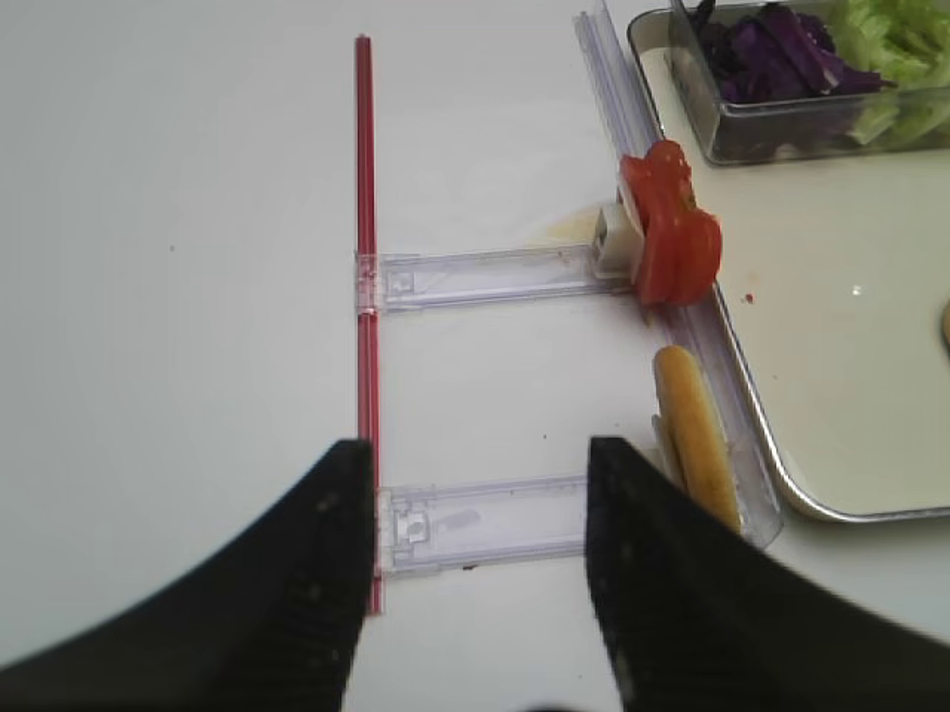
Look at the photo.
Operator: The tray at pixel (x=836, y=285) is on the left or the right of the end effector?
Options: right | left
Robot: right
Operator: Question for the scene: gripper goes 0.17m ahead in its facing direction — is the tray at pixel (x=836, y=285) still beyond it?
Options: Yes | No
Robot: Yes
